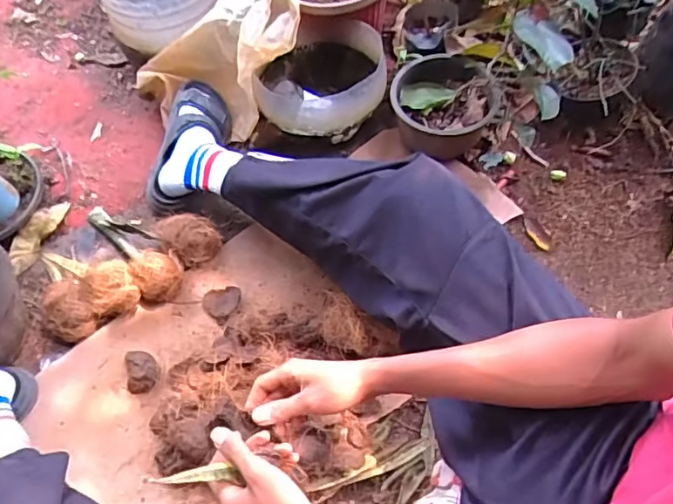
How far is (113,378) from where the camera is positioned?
796 millimetres

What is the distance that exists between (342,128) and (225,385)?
484mm

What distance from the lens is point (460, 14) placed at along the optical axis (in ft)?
3.288

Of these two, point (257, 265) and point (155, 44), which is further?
point (155, 44)

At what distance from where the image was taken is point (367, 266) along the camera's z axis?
734 millimetres

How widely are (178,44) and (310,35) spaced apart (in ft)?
0.820

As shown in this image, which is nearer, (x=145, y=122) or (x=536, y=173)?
(x=536, y=173)

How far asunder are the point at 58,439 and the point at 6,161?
0.487 meters

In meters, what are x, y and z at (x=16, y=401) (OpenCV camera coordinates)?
(-0.436, 0.204, 0.745)

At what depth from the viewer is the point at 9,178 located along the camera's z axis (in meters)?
0.929

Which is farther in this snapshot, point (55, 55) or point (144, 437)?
point (55, 55)

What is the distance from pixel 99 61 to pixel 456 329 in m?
0.973

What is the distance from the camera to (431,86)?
0.989 metres

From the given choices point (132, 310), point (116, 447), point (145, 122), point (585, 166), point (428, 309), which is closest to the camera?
point (428, 309)

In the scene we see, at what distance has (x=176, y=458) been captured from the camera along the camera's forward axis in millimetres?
739

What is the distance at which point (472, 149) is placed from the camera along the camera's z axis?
0.997m

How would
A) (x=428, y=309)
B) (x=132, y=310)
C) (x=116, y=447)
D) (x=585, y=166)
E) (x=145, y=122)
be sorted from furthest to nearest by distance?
(x=145, y=122) > (x=585, y=166) > (x=132, y=310) > (x=116, y=447) > (x=428, y=309)

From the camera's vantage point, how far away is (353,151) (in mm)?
1054

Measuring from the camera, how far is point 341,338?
0.808 m

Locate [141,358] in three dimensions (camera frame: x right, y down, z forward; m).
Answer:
(-0.281, 0.154, 0.791)

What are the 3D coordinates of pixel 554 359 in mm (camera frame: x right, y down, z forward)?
(198, 98, 506)

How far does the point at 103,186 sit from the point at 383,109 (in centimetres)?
55.9

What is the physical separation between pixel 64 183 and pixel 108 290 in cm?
28.7
